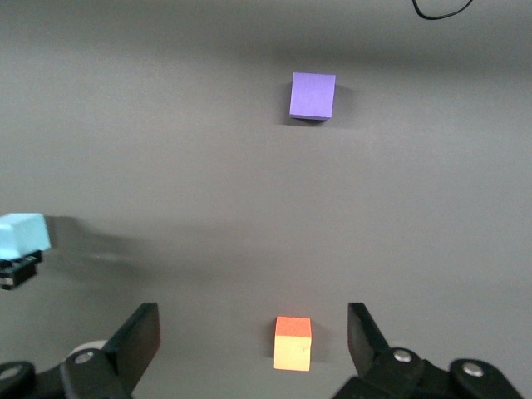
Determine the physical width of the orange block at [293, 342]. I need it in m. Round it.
roughly 0.06 m
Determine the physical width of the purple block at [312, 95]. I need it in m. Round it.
roughly 0.06 m
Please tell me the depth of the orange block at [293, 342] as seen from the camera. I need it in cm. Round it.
roughly 53 cm
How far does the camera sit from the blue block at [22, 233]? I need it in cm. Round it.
roughly 50 cm
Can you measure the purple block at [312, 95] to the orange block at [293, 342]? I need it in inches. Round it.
roughly 15 in
